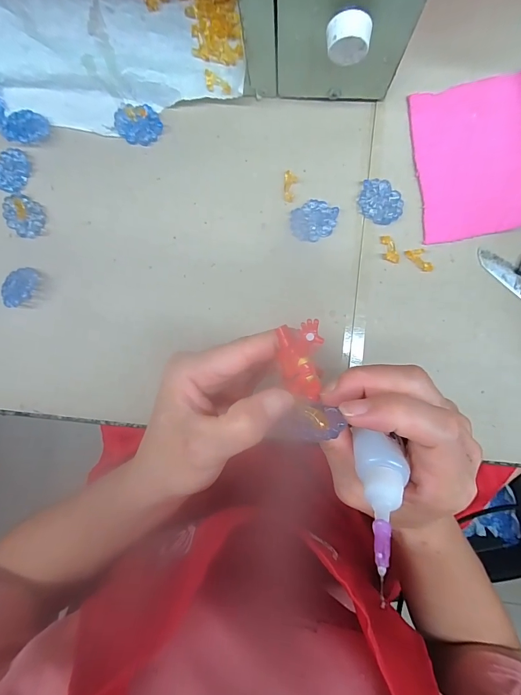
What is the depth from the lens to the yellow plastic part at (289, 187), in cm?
28.8
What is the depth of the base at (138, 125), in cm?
29.0
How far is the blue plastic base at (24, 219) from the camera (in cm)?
29.7
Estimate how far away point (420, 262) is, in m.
0.283
